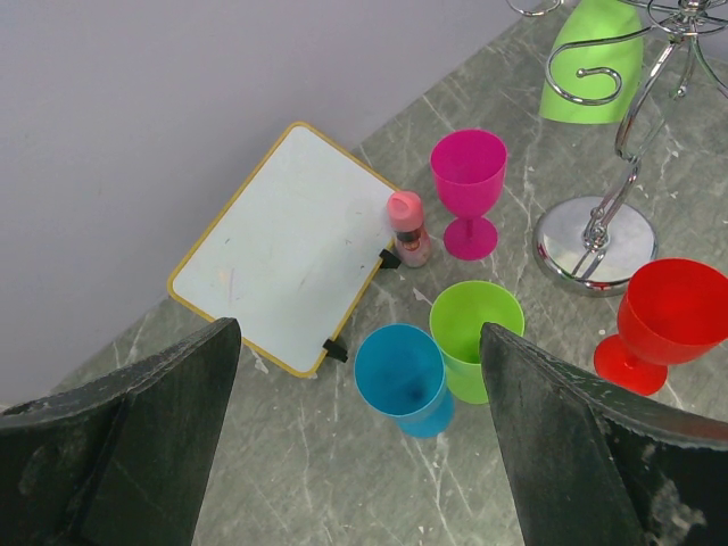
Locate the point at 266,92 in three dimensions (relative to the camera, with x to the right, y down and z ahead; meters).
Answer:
(-0.130, -0.247, 0.598)

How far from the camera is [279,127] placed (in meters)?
0.646

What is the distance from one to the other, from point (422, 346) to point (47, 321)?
51.4 cm

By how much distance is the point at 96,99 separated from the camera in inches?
18.65

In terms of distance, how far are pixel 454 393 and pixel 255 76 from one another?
1.549 feet

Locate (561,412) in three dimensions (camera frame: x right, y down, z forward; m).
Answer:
(0.040, 0.027, 0.089)

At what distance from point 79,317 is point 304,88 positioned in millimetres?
458

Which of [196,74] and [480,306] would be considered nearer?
[480,306]

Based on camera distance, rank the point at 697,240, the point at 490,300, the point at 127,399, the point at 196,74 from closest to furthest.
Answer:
the point at 127,399 < the point at 490,300 < the point at 196,74 < the point at 697,240

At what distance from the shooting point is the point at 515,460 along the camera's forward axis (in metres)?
0.115

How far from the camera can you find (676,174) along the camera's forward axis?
0.607m

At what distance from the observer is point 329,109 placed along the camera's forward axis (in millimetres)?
683

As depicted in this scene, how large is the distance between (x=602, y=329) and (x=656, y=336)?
181 mm

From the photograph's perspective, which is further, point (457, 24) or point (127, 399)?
point (457, 24)

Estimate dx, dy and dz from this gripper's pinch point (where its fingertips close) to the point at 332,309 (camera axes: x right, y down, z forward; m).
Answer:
(-0.041, 0.026, 0.435)

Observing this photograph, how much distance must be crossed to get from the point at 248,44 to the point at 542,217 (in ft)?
1.445

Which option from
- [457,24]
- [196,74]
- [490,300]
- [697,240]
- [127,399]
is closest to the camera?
[127,399]

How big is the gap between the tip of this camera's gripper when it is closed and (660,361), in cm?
36.6

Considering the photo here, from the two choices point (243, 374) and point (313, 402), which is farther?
point (243, 374)

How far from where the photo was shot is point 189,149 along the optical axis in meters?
0.578

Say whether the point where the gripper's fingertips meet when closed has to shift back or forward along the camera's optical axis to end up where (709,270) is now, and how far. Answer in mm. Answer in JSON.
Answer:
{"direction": "forward", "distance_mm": 227}

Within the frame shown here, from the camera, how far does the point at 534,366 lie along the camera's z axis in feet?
0.338

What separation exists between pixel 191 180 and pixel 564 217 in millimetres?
507

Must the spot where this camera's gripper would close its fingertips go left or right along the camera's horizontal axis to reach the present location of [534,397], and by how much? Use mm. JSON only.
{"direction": "right", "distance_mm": 38}

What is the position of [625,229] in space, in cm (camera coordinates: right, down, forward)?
(33.5, -6.0, 56.4)

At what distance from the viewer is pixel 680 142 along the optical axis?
630 millimetres

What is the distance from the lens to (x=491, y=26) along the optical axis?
79.9 cm
